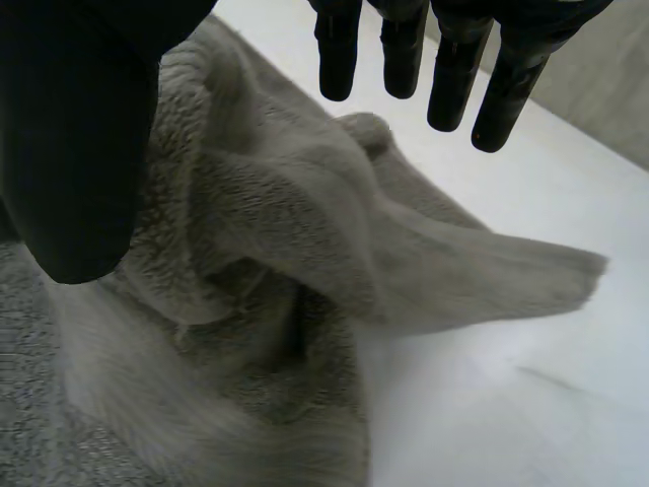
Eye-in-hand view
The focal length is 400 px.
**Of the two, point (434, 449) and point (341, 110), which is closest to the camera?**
point (434, 449)

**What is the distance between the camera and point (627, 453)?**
roughly 8.3 in

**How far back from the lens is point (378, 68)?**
roughly 21.6 in

